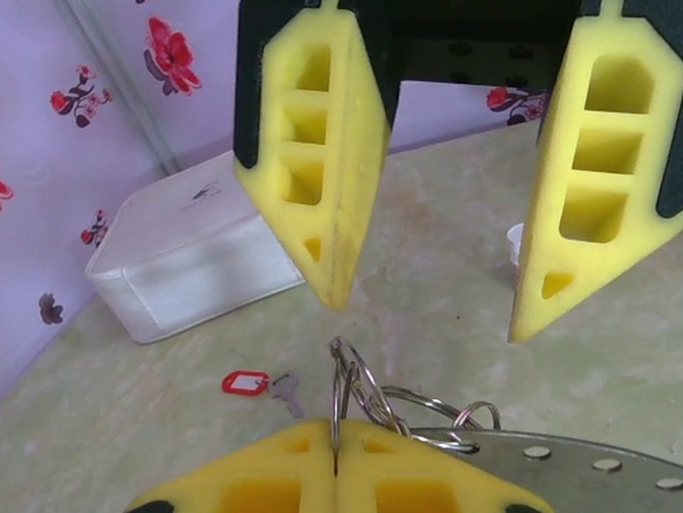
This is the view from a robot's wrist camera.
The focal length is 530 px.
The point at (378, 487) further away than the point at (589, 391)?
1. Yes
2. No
2
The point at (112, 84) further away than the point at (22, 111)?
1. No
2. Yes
2
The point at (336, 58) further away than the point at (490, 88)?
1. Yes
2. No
2
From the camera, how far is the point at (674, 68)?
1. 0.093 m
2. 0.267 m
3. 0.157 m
1
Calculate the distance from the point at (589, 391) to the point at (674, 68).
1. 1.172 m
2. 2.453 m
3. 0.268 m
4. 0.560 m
3
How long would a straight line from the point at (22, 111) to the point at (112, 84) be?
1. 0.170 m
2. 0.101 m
1
